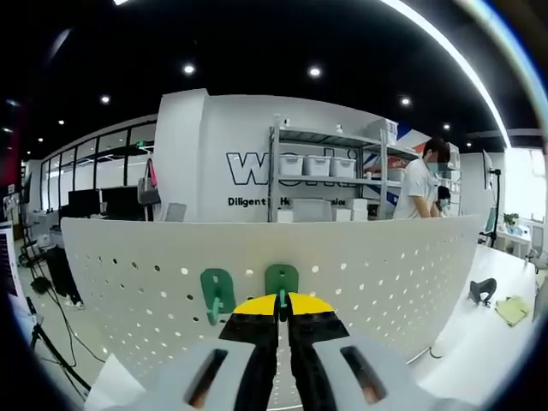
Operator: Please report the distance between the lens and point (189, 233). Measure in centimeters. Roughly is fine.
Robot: About 12 centimeters.
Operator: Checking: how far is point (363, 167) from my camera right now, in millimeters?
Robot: About 2695 millimeters.
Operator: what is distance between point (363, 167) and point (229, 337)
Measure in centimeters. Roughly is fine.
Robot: About 309 centimeters.
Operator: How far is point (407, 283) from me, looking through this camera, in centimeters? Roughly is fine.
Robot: About 16 centimeters.
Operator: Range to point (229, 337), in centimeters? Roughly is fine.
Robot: About 6 centimeters.
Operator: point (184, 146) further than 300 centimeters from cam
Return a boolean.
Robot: False
